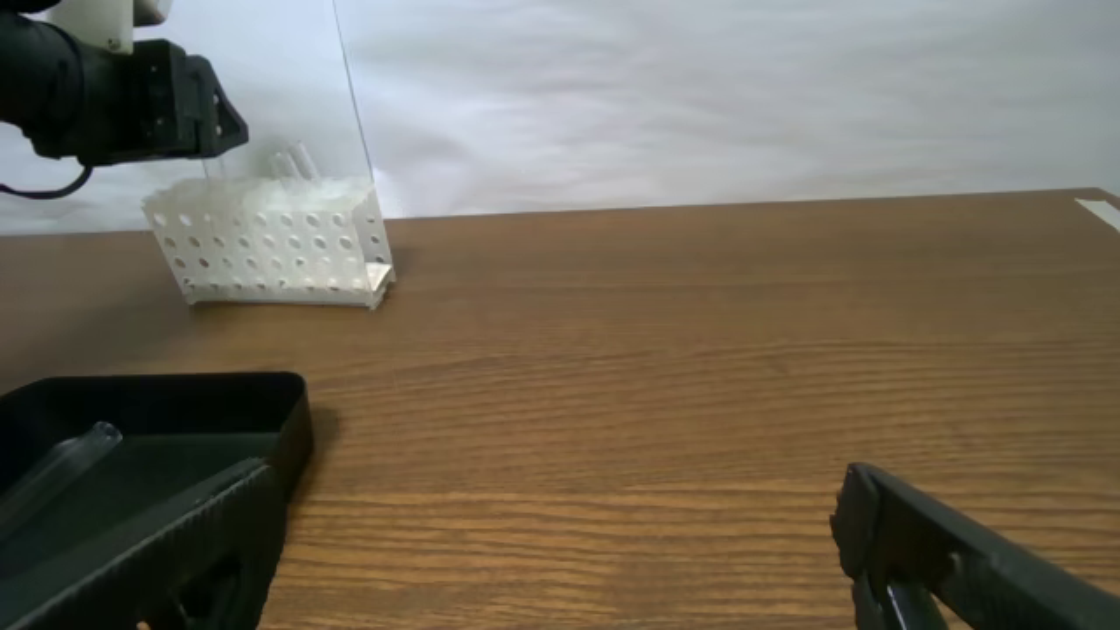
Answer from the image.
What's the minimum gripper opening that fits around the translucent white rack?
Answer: Roughly 10.1 cm.
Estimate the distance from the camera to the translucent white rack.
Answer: Roughly 45.0 cm from the viewpoint.
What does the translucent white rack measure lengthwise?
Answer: Somewhere around 17.8 cm.
